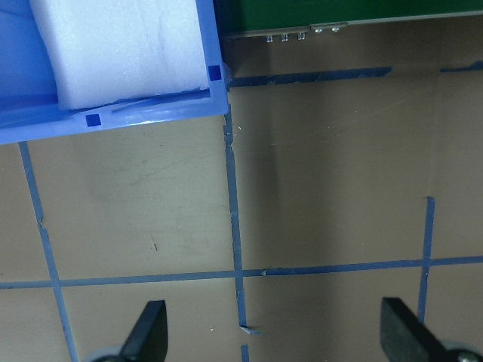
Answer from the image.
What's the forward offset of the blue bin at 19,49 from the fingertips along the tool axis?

About 18 centimeters.

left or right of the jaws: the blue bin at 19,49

Left.

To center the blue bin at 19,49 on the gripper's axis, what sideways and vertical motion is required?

Left 22 centimeters, then up 16 centimeters.

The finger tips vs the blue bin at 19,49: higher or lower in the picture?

Lower.

